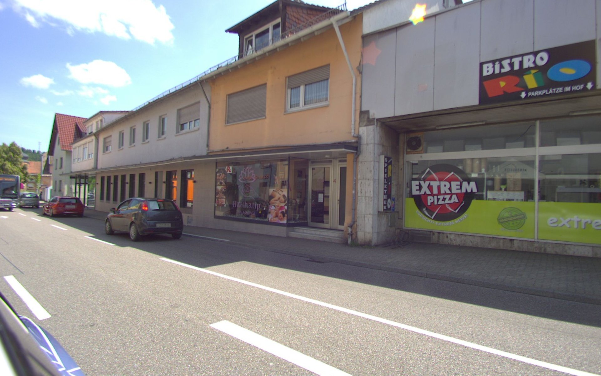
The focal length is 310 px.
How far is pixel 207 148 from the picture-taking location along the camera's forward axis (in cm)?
1432

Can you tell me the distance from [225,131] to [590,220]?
12.1m

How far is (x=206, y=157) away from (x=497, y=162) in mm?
11475

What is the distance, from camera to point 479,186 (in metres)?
8.55

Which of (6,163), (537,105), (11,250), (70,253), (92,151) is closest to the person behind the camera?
(537,105)

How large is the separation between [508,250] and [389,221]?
10.0 feet

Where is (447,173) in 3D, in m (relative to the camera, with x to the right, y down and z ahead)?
(4.38, -0.38, 9.02)

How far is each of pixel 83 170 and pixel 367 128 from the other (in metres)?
32.1

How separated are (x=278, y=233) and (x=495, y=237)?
21.6 ft

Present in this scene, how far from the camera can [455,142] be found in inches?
443

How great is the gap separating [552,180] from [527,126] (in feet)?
12.3

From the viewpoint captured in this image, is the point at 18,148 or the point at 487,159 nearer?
the point at 487,159

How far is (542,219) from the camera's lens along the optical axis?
25.1 ft

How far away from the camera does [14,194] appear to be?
2712 cm

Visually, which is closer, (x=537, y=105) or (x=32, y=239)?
(x=537, y=105)

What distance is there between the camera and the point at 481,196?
28.0ft

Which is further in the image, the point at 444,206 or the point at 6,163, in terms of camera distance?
the point at 6,163

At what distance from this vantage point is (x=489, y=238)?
8331 mm

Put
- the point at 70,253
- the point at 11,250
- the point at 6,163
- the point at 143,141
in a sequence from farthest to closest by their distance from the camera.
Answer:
the point at 6,163
the point at 143,141
the point at 11,250
the point at 70,253

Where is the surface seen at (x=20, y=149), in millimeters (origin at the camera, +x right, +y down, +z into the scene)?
(-58127, -7607, 65837)

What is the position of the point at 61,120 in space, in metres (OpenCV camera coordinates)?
(-31.17, -8.58, 41.57)

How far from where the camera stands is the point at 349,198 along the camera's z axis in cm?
943

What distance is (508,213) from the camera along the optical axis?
807cm
